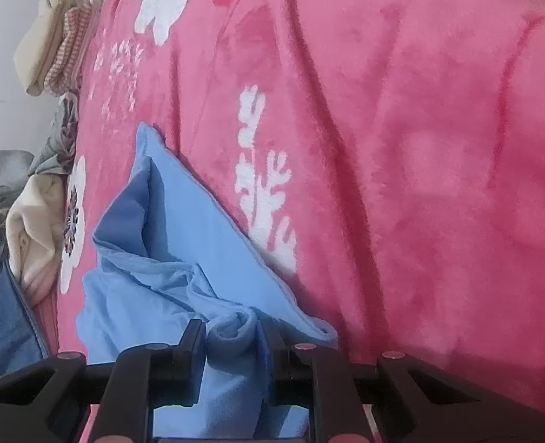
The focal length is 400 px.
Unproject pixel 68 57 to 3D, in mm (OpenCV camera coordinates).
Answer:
(-441, -369, 755)

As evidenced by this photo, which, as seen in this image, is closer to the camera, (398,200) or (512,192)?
(512,192)

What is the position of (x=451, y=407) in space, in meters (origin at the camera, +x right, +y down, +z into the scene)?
(0.035, 0.035, 0.066)

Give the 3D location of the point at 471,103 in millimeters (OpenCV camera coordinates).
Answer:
(65, -38, 116)

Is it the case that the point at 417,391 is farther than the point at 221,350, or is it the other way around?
the point at 221,350

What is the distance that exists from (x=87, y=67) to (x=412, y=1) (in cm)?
76.0

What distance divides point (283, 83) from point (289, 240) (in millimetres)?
77

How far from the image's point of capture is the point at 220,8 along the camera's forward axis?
262 mm

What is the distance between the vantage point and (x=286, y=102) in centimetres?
18.5

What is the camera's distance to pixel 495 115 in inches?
4.29

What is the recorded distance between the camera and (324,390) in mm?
76

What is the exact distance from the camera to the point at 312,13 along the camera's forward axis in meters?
0.186

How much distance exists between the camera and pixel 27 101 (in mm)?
1549

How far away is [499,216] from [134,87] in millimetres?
396

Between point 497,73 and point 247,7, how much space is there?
174 mm

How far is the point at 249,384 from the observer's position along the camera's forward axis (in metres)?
0.140

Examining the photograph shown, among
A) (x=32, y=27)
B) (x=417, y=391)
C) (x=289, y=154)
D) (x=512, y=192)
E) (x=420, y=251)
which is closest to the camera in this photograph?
(x=417, y=391)

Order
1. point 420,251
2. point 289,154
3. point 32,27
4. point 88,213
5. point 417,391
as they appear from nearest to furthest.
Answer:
1. point 417,391
2. point 420,251
3. point 289,154
4. point 88,213
5. point 32,27

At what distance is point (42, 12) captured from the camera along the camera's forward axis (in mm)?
749

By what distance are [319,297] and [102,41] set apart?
2.050ft

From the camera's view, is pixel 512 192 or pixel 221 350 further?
pixel 221 350

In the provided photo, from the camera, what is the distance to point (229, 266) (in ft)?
0.641

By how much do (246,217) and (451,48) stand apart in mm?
125
